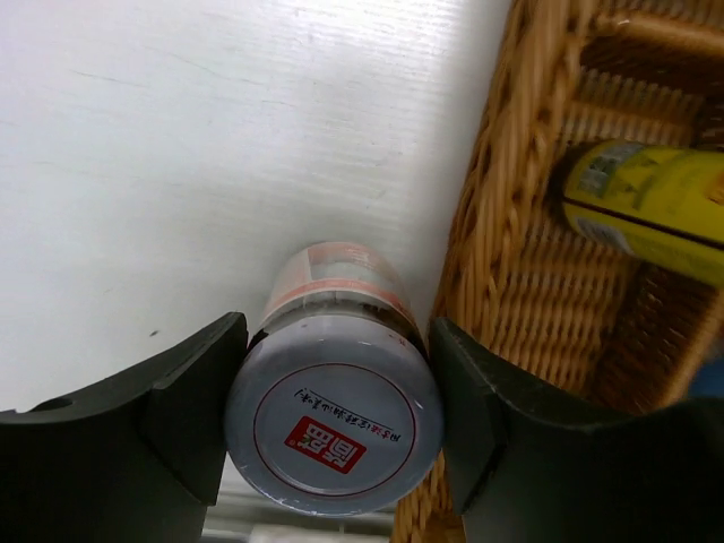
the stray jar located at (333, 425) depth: 10.9 centimetres
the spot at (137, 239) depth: 22.0 centimetres
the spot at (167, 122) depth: 20.1 centimetres
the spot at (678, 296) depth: 19.7 centimetres
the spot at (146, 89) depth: 19.6 centimetres
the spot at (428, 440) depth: 11.1 centimetres
